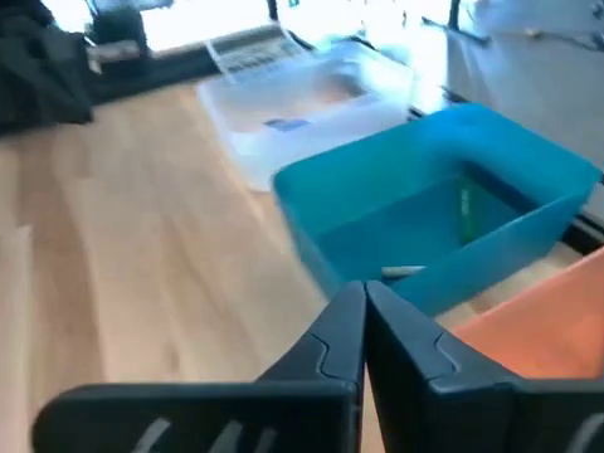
Query: i need the depth for pixel column 116, row 240
Give it in meters.
Result: 0.352 m
Query: So how far away from us is pixel column 230, row 61 in this picture (meters)?
Result: 0.555 m
Query: Under 0.2 m from the camera, pixel column 107, row 267? Reply YES or NO.
Result: NO
Query: Say the depth of pixel column 357, row 273. Give it in meters.
Result: 0.293 m
Query: How far into the scene is pixel column 72, row 357, counting from the camera (meters)?
Result: 0.272 m
Query: What's the 3D distance pixel column 357, row 273 to pixel column 107, row 267 (meters)?
Result: 0.196 m
Query: When you look at this photo, can you tell me which of the two, pixel column 190, row 42 or pixel column 219, row 167, is positioned farther away from the camera that took it?
Result: pixel column 190, row 42
